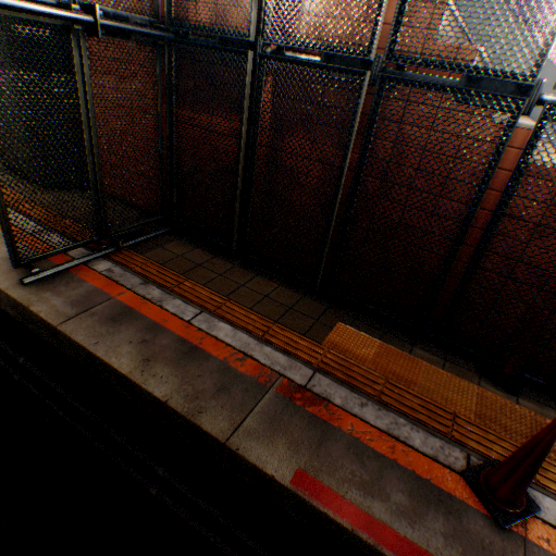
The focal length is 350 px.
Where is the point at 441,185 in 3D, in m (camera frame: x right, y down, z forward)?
(1.59, -0.89, 3.35)

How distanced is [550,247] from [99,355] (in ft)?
13.6

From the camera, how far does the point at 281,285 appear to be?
446 centimetres

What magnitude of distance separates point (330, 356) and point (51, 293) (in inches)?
117

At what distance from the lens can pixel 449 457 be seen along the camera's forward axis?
2702 millimetres

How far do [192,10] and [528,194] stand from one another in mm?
3771

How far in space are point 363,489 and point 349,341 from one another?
152 centimetres

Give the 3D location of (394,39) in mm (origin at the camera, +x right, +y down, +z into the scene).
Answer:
(973, -1981, 2864)

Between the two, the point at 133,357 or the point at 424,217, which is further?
the point at 424,217

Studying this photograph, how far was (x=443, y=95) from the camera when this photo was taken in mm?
2838

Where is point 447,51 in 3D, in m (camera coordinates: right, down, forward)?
(1.45, -1.93, 2.92)

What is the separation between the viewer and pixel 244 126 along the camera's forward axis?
389 centimetres

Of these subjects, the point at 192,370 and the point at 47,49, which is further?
the point at 47,49

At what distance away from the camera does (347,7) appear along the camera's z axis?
10.4ft

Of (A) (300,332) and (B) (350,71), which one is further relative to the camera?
(A) (300,332)

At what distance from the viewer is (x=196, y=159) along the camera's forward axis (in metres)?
4.80

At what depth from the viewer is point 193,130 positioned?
4296 mm

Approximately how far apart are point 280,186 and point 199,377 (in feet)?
7.32

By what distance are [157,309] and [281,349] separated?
1.40 meters

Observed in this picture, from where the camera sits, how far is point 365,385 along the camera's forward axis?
10.5 feet

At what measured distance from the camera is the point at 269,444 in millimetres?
2607

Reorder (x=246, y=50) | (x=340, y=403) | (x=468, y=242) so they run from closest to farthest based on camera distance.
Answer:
(x=340, y=403) → (x=468, y=242) → (x=246, y=50)

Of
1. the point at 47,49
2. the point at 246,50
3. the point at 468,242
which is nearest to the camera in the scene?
the point at 468,242
